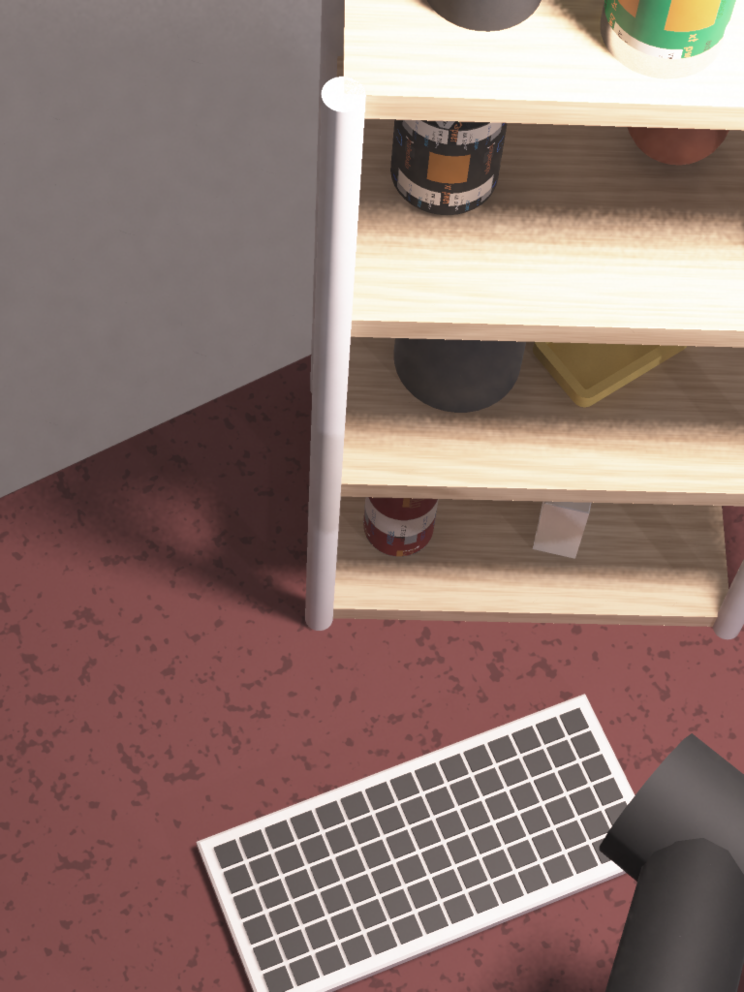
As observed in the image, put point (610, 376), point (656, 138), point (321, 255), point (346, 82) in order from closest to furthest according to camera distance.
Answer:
point (346, 82)
point (321, 255)
point (656, 138)
point (610, 376)

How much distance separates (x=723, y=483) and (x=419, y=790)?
0.311 m

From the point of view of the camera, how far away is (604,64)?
958 millimetres

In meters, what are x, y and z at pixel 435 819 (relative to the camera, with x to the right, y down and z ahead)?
(0.045, 0.227, 1.405)

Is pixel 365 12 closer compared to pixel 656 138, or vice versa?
pixel 365 12

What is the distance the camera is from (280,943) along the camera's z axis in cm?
136.0

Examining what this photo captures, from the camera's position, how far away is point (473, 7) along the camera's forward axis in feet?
3.116

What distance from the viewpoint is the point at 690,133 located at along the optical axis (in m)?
1.132

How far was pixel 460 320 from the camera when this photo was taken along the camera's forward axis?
1123 mm

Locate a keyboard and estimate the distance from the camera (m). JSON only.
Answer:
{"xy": [420, 852], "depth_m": 1.393}

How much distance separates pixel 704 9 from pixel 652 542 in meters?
0.651

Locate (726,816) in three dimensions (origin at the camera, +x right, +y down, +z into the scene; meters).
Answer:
(0.189, 0.171, 1.063)

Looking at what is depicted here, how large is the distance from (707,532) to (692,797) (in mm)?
474

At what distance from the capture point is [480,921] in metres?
1.373

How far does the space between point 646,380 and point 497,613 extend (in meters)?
0.233

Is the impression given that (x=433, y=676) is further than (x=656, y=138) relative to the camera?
Yes

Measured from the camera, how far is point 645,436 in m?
1.322

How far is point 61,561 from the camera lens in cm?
150.0
